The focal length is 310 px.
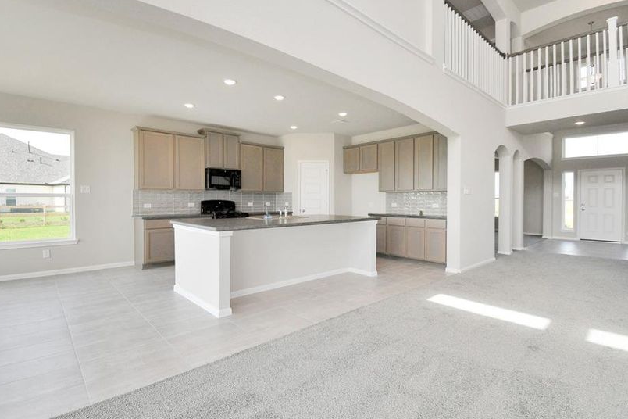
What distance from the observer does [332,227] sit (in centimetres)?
475

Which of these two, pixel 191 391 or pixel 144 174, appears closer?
pixel 191 391

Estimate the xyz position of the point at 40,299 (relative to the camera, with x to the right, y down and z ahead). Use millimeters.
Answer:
(-3213, 1047, 3627)

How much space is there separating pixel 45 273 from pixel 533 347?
625cm

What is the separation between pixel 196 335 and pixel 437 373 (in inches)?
75.0

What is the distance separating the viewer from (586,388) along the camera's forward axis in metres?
1.97

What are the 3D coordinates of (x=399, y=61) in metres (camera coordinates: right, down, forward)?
(1.00, -1.75, 3.70)

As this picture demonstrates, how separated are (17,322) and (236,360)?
93.2 inches

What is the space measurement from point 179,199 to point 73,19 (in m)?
3.84

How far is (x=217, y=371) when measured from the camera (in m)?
2.10

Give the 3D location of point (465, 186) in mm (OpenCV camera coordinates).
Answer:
(2425, -373, 5087)

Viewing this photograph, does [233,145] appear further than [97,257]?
Yes

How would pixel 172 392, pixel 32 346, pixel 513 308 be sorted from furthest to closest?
1. pixel 513 308
2. pixel 32 346
3. pixel 172 392

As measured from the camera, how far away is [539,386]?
199cm

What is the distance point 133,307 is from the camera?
3.36m

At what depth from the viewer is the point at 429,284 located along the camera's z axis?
14.3 feet

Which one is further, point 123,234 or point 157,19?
point 123,234

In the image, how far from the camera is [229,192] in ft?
22.2

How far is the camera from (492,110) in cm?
589

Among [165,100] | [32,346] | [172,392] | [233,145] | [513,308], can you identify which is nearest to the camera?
[172,392]

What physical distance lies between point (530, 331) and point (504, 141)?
15.2 feet

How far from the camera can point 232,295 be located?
372 cm

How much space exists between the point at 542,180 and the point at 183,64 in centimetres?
1031
